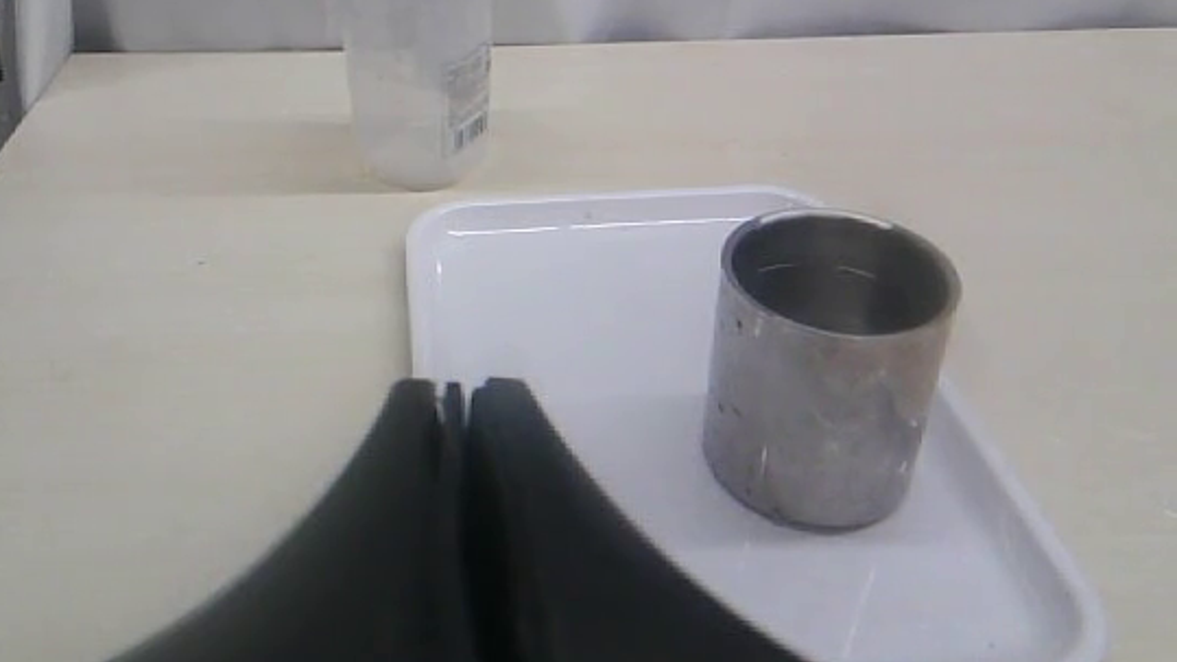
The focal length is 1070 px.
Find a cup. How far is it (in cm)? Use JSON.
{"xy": [835, 306], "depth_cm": 37.1}
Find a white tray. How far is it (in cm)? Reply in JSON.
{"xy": [955, 601], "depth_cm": 32.2}
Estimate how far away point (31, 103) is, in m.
0.628
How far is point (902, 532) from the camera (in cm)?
34.5
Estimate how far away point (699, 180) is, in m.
0.538
